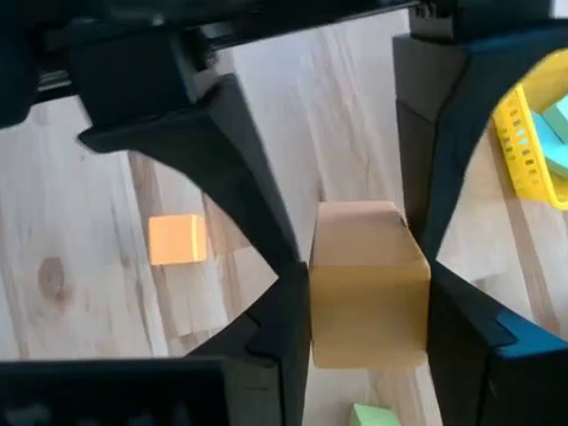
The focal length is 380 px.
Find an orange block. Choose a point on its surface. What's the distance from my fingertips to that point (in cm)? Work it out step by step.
Where the fingertips would meet: at (363, 279), depth ≈ 10.9 cm
Orange block: at (178, 231), depth ≈ 24.0 cm
Forward = object depth − fingertip depth = 24.0 − 10.9 = 13.1 cm
Right of the fingertips ≈ -10.3 cm
Down from the fingertips ≈ -0.8 cm
Distance = √(forward² + right² + down²) = √(13.1² + (-10.3)² + (-0.8)²) = 16.7 cm
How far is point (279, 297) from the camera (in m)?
0.08
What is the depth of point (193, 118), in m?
0.09
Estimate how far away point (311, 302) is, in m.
0.09
